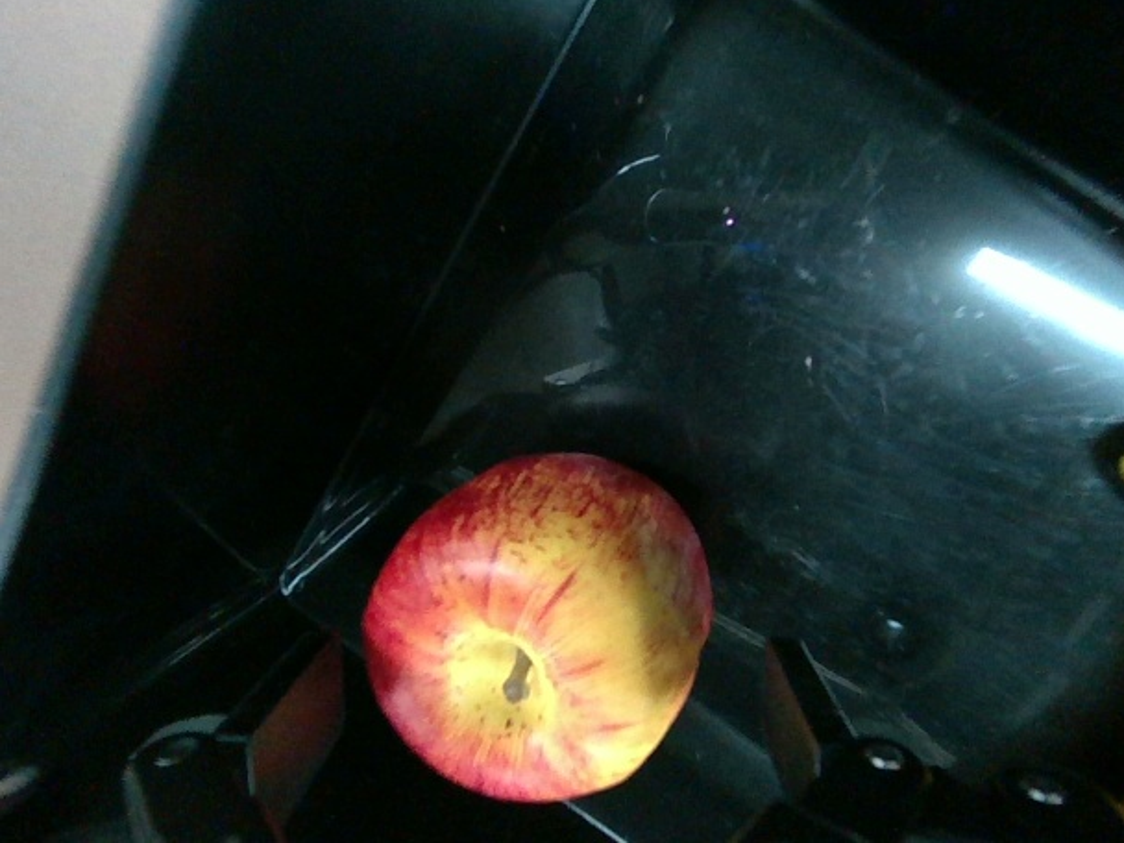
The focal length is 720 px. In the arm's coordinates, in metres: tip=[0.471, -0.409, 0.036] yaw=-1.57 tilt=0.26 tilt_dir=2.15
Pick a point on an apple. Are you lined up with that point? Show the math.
Apple: pixel (538, 627)
Going straight down, the gripper lands at: (552, 678)
Gap right in the picture ≈ 0.006 m
Gap up in the picture ≈ 0.028 m
Picture right, in the arm's axes = (cos(yaw), sin(yaw)) = (cos(-1.57), sin(-1.57)) = (0.001, -1.000)
Picture up, in the arm's axes = (-sin(yaw), cos(yaw)) = (1.000, 0.001)
Move = gap right · picture right + gap up · picture up = 0.006 · (0.001, -1.000) + 0.028 · (1.000, 0.001) = (0.028, -0.006) m
Goal = tip + move = (0.471, -0.409) + (0.028, -0.006) = (0.499, -0.415) m
Length of the move = √(0.028² + (-0.006)²) = 0.029 m
Lined up (within 0.02 m)? 0.029 ≥ 0.02, so no
